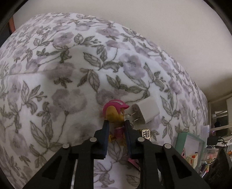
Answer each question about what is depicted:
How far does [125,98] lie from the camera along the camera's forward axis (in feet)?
0.56

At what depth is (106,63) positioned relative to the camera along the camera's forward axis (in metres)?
0.18

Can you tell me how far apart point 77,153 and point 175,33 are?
1.370 ft

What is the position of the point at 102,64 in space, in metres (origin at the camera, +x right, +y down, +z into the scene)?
(-0.028, -0.074, 0.176)

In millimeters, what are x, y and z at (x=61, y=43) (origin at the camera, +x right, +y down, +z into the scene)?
(-141, -147, 164)

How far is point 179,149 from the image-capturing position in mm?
160

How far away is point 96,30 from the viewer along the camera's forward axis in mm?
207

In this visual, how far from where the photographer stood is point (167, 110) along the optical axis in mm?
199

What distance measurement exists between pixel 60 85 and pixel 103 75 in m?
0.09

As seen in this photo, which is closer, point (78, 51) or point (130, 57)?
point (78, 51)

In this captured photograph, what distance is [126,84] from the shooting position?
0.18 meters

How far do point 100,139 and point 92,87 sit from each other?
0.338 ft

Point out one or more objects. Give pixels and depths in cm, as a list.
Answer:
- white plug-in wall charger [146,111]: 15.0 cm

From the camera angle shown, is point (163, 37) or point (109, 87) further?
point (163, 37)

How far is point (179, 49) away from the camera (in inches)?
9.90

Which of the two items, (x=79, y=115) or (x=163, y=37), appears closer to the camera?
(x=79, y=115)

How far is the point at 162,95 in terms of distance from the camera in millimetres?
204

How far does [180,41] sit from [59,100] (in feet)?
1.41
